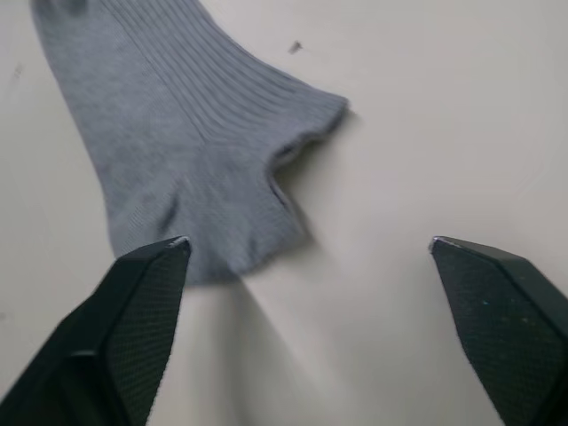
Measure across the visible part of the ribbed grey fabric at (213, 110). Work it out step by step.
Actual size: about 9.5 cm
Opposite edges: (90, 153), (298, 81)
Size in the image = sqrt((298 - 90)^2 + (153 - 81)^2) = 220 px
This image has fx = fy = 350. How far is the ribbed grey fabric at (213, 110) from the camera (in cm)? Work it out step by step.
Depth = focal length * actual size / size in the image = 350 * 9.5 / 220 = 15.1 cm
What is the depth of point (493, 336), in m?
0.07
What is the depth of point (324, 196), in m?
0.12
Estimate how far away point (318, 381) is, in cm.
10.2
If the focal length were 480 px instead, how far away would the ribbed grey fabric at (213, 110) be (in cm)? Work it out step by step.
Depth = focal length * actual size / size in the image = 480 * 9.5 / 220 = 20.7 cm
